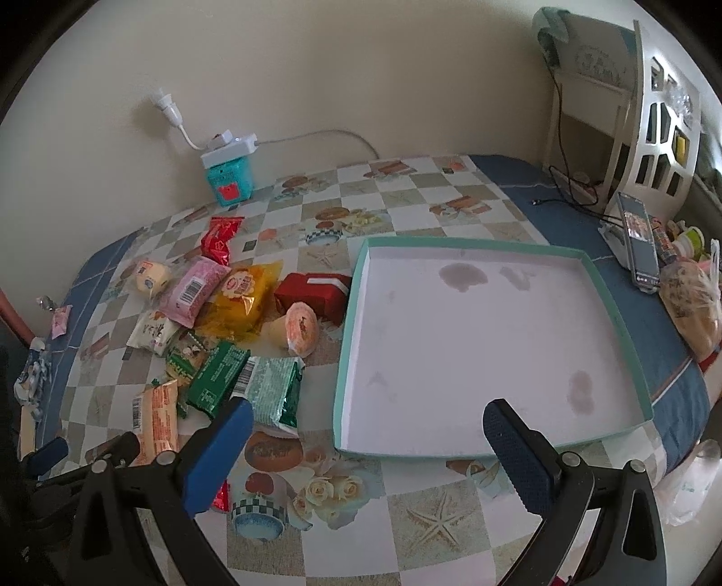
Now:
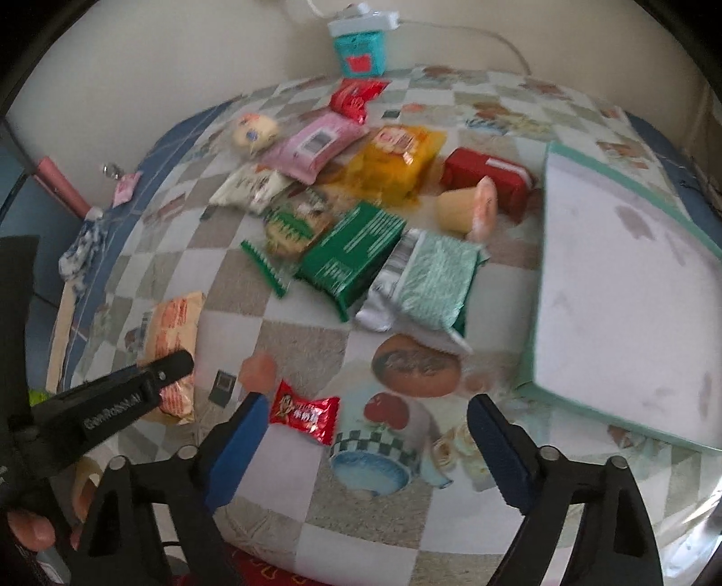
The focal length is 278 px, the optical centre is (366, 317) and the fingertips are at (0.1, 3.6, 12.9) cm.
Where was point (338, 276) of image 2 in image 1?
[209, 399]
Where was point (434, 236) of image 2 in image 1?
[264, 360]
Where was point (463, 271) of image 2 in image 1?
[283, 381]
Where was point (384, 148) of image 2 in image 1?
[228, 296]
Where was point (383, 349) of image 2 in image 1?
[250, 443]
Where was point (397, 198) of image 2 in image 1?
[244, 332]
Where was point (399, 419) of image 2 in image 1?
[267, 488]
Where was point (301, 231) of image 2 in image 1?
[186, 369]
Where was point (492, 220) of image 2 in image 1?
[311, 332]
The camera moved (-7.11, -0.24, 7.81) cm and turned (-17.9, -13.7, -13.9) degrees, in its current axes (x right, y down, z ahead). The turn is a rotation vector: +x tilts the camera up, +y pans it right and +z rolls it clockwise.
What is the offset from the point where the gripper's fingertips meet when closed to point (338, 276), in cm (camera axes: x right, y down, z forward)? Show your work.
Match in image 1: (209, 399)
Lens distortion: too large to triangulate
Estimated depth ≈ 16.2 cm
Right of the camera = (x - centre x) × depth / focal length = (338 - 366) × 16.2 / 278 = -1.6 cm
Down from the camera = (y - centre y) × depth / focal length = (276 - 317) × 16.2 / 278 = -2.4 cm
Offset = (right, down, depth) - fingertips = (-1.6, -2.4, 16.2) - (0.1, 3.6, 12.9) = (-1.7, -6.0, 3.3) cm
If I closed now, would that point be between the fingertips? no
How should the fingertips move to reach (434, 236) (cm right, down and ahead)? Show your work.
Match in image 1: (264, 360)
Lens distortion: too large to triangulate
Estimated depth ≈ 16.2 cm
Right of the camera ≈ 4.2 cm
Down from the camera ≈ -5.0 cm
Offset = (right, down, depth) - fingertips = (4.2, -5.0, 16.2) - (0.1, 3.6, 12.9) = (4.1, -8.6, 3.3) cm
If I closed now, would that point be between the fingertips? no
